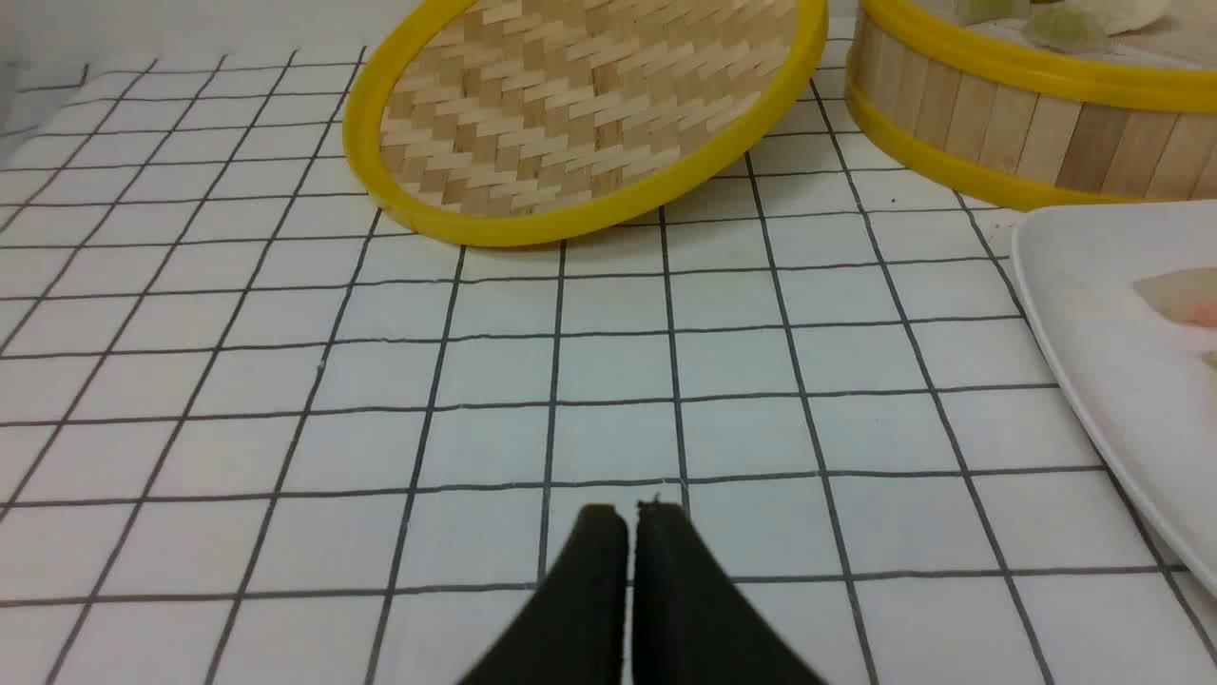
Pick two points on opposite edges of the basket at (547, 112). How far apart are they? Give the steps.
Physical size ~ 20.0 cm
Edges: (344, 123), (775, 123)
Apparent size = 775 - 344 = 431 px
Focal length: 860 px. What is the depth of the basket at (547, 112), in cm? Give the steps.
Distance = focal length * physical size / apparent size = 860 * 20.0 / 431 = 39.9 cm
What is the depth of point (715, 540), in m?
0.27
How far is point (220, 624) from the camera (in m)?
0.26
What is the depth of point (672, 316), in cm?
35.5
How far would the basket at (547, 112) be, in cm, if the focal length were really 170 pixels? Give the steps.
Distance = focal length * physical size / apparent size = 170 * 20.0 / 431 = 7.9 cm
